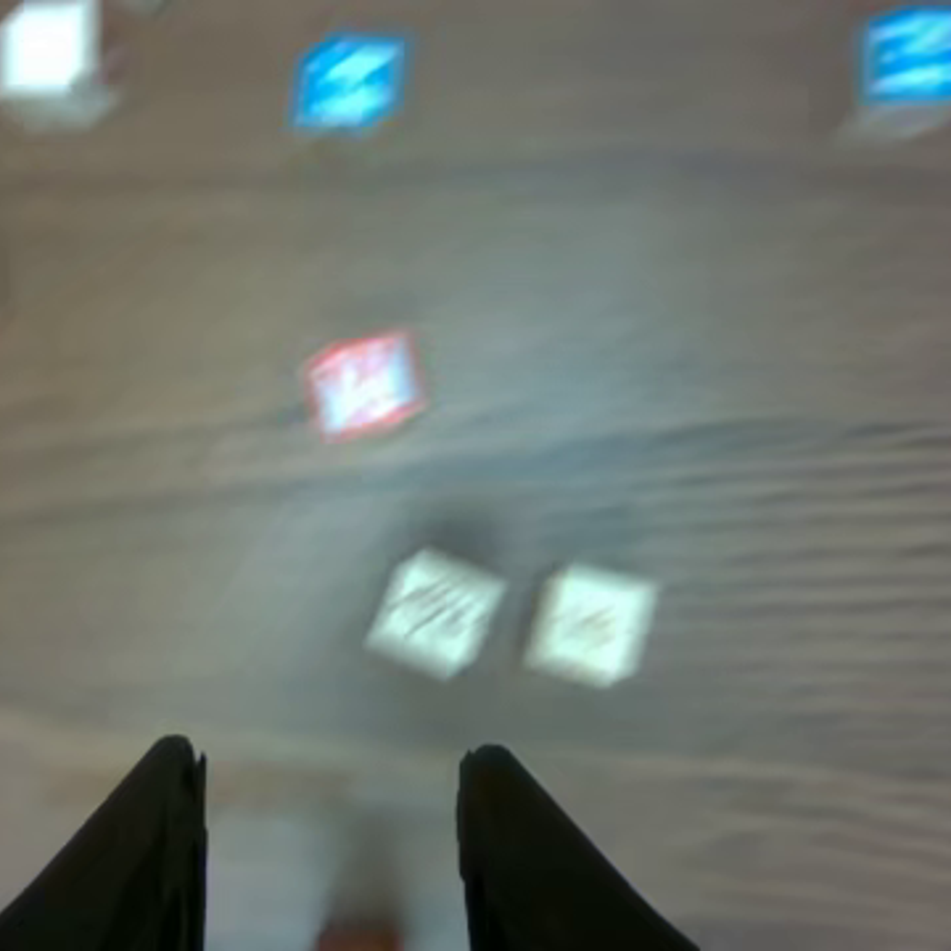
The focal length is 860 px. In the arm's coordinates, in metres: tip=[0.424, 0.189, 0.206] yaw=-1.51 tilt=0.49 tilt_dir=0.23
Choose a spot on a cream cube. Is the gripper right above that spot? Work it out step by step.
Cream cube: at (442, 595)
Where the gripper would land: (407, 613)
Gap right in the image ≈ 0.011 m
Gap up in the image ≈ 0.005 m
Image right, in the arm's axes = (cos(yaw), sin(yaw)) = (cos(-1.51), sin(-1.51)) = (0.061, -0.998)
Image up, in the arm's axes = (-sin(yaw), cos(yaw)) = (0.998, 0.061)
Move = gap right · image right + gap up · image up = 0.011 · (0.061, -0.998) + 0.005 · (0.998, 0.061) = (0.006, -0.011) m
Goal = tip + move = (0.424, 0.189) + (0.006, -0.011) = (0.430, 0.178) m
Length of the move = √(0.006² + (-0.011)²) = 0.013 m
Lined up (within 0.02 m)? 0.013 < 0.02, so yes
